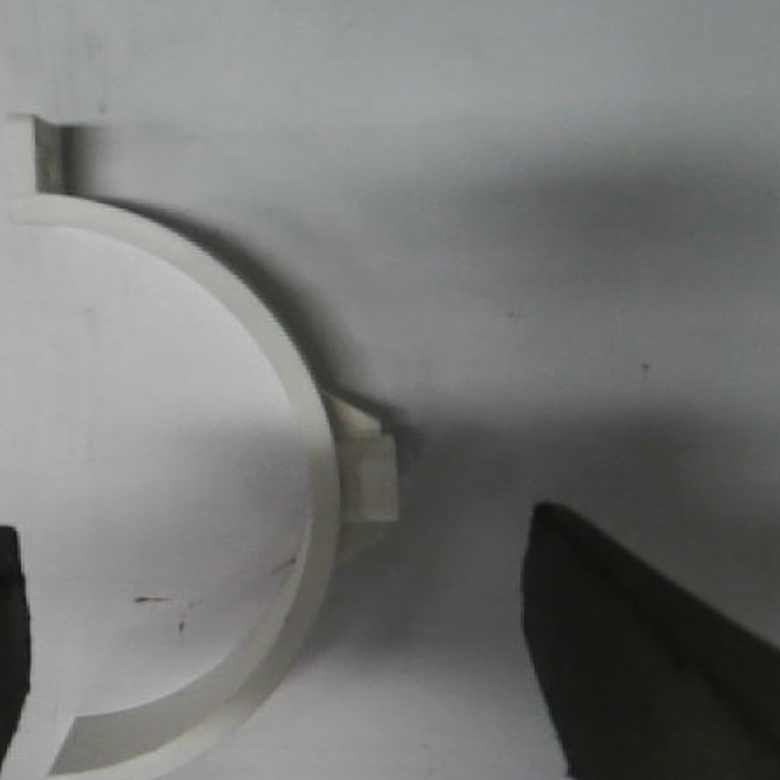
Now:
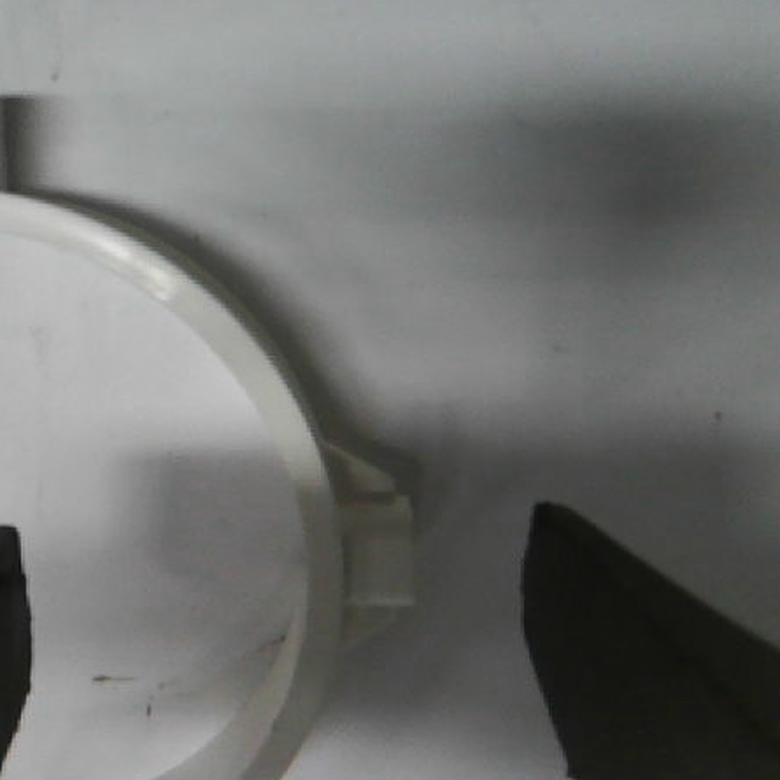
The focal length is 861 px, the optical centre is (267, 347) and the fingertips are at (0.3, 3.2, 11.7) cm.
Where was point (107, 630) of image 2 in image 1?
[147, 559]
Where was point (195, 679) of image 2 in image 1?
[220, 597]
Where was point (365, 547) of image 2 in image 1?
[357, 476]
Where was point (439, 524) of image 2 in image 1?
[420, 463]
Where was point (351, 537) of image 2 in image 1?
[345, 469]
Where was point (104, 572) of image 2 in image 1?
[143, 510]
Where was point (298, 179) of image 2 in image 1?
[299, 185]
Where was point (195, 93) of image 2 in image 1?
[215, 119]
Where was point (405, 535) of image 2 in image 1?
[391, 465]
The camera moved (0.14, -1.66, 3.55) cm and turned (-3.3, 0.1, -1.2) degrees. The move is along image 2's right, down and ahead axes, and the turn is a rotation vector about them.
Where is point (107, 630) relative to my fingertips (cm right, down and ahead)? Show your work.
Same point in image 1: (147, 559)
Lens distortion: small
Corrected for the turn = (147, 559) rotated by (3.3, -0.1, 1.2) degrees = (143, 505)
Disparity in y = 505 - 630 = -125 px
Pixels from centre = 505 - 347 = 158 px
Depth = (focal length × move down - pixels from centre × move ahead) / disparity = (861 × (-1.66) - 158 × 3.55) / (-125) = (-1429.26 - 560.9) / (-125) = -1990.16 / (-125) = 15.9 cm
Right of the camera = (x - centre x) × depth / focal length = (107 - 267) × 15.9 / 861 = -3.0 cm
Down from the camera = (y - centre y) × depth / focal length = (630 - 347) × 15.9 / 861 = 5.2 cm
Offset = (right, down, depth) - fingertips = (-3.0, 5.2, 15.9) - (0.3, 3.2, 11.7) = (-3.3, 2.0, 4.2) cm
Between the fingers? no
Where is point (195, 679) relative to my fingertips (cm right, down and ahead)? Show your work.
Same point in image 1: (220, 597)
Lens distortion: small
Corrected for the turn = (220, 597) rotated by (3.3, -0.1, 1.2) degrees = (215, 543)
Disparity in y = 543 - 679 = -136 px
Pixels from centre = 543 - 347 = 196 px
Depth = (focal length × move down - pixels from centre × move ahead) / disparity = (861 × (-1.66) - 196 × 3.55) / (-136) = (-1429.26 - 695.8) / (-136) = -2125.06 / (-136) = 15.6 cm
Right of the camera = (x - centre x) × depth / focal length = (195 - 267) × 15.6 / 861 = -1.3 cm
Down from the camera = (y - centre y) × depth / focal length = (679 - 347) × 15.6 / 861 = 6.0 cm
Offset = (right, down, depth) - fingertips = (-1.3, 6.0, 15.6) - (0.3, 3.2, 11.7) = (-1.6, 2.8, 3.9) cm
Between the fingers? no
